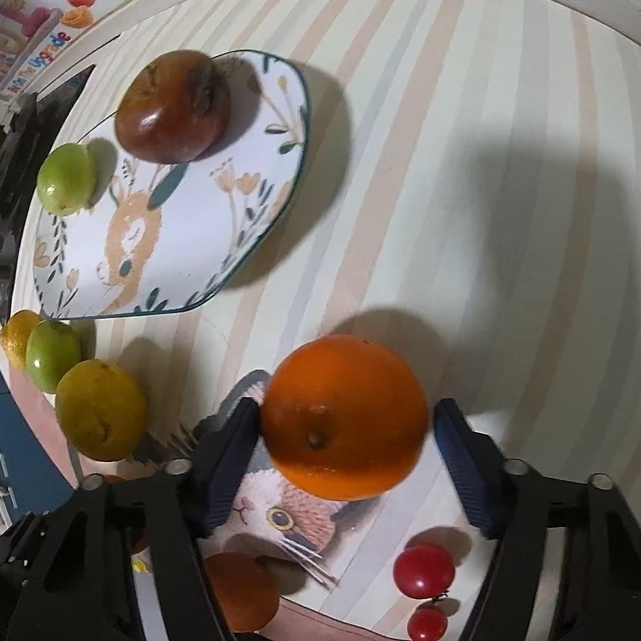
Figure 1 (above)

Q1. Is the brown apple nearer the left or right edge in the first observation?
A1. left

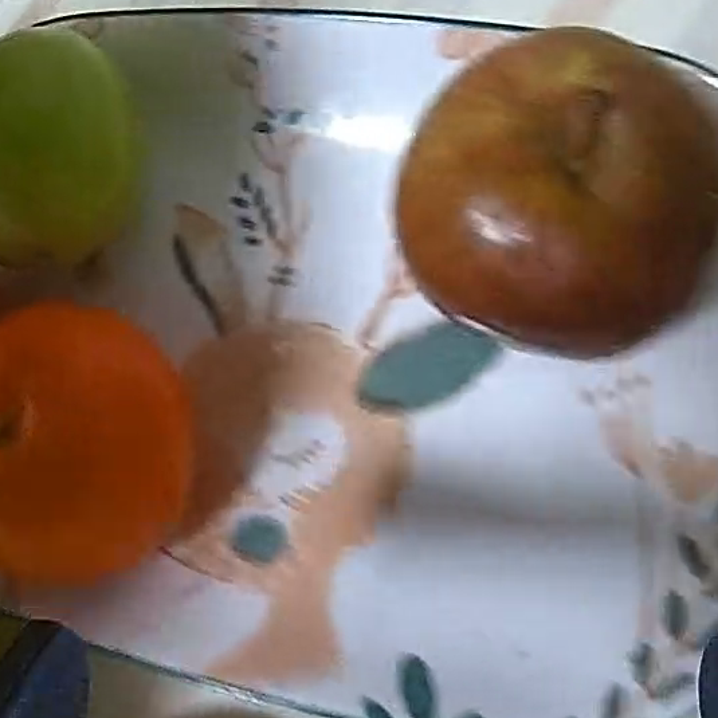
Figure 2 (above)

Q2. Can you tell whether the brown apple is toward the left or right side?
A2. right

